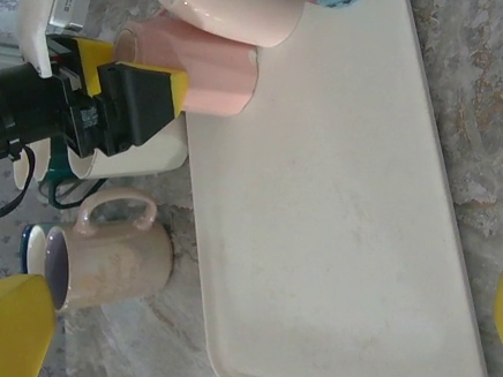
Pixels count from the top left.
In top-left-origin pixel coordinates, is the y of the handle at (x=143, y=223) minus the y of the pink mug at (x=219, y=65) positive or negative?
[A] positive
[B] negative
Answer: A
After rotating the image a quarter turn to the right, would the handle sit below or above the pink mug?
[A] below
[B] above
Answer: B
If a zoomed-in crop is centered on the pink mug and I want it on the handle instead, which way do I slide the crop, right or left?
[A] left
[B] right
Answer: A
